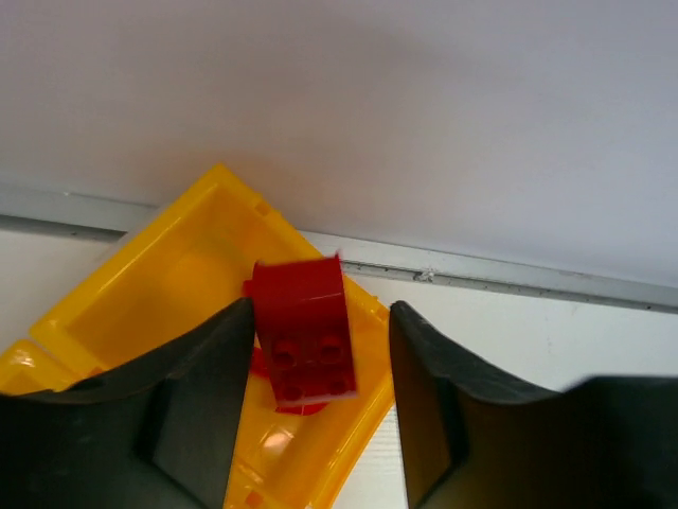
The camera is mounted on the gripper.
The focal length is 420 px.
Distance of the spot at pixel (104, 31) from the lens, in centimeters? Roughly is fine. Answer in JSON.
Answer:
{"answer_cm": 15}
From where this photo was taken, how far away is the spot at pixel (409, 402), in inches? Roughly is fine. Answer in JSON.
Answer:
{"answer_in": 4}
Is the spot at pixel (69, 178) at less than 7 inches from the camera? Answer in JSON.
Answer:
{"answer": false}
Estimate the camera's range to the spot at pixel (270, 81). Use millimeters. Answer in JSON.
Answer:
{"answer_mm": 180}
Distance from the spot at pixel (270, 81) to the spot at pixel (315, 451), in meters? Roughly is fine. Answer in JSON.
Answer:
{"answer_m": 0.21}
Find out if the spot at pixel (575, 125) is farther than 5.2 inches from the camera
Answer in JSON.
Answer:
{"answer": true}
